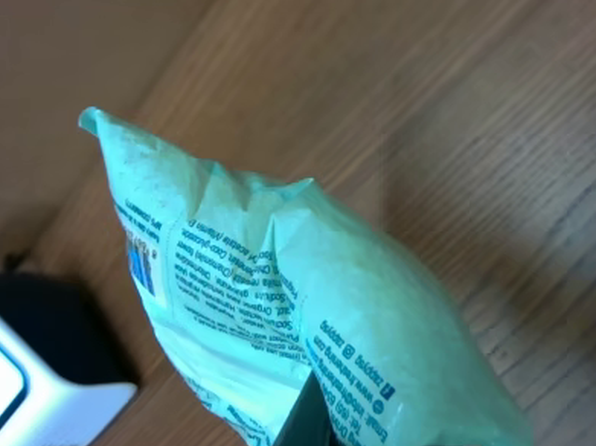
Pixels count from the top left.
Would you say point [333, 61] or point [355, 382] is farther from the camera?
Point [333, 61]
When you look at this photo, can you tell me which of the two, point [316, 302] or point [41, 189], is positioned farther away from the camera that took it?
Point [41, 189]
Tell me how far it is between point [316, 302] and point [41, 189].
About 37.4 cm
Farther one, point [112, 20] or point [201, 261]?
Point [112, 20]
What depth would a depth sensor at the camera report for point [409, 299]?
About 7.8 cm
